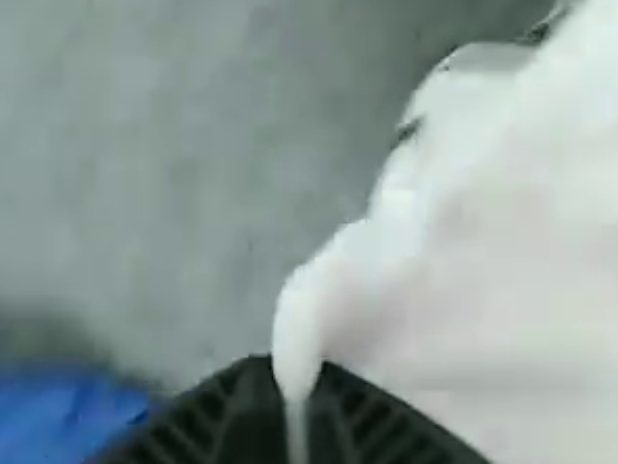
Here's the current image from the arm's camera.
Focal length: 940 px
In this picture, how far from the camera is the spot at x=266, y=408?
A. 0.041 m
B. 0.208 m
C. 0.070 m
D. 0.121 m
D.
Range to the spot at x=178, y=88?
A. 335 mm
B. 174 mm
A.
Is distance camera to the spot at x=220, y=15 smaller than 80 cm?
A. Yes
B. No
A.
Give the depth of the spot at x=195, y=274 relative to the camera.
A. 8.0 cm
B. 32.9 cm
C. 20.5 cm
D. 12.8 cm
B.
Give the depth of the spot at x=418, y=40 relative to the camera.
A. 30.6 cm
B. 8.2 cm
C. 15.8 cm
A.
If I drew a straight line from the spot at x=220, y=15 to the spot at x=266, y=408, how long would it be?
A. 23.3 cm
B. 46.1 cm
A.
